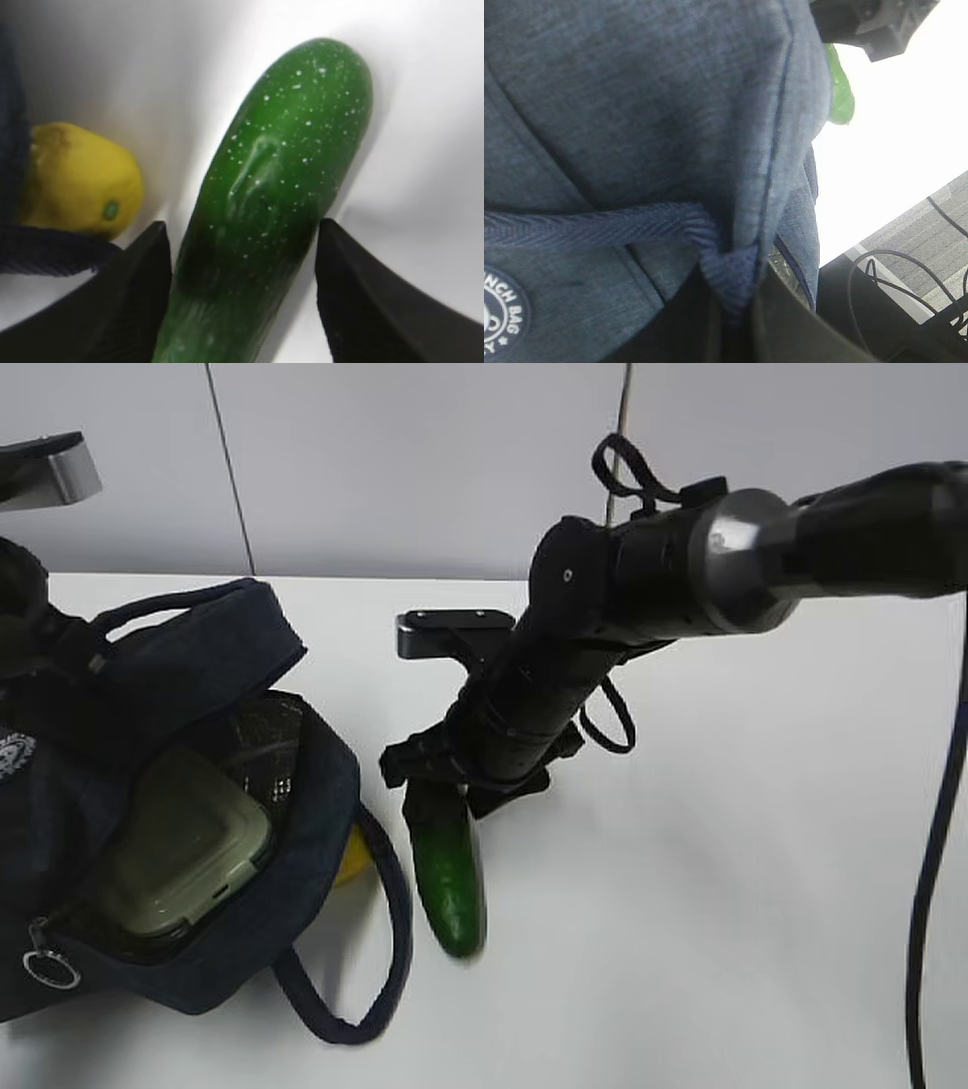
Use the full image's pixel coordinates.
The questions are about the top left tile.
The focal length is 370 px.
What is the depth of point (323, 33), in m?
0.144
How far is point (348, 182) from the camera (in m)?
0.146
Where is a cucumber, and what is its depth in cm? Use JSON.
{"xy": [279, 198], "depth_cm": 11.2}
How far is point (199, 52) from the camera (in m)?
0.162
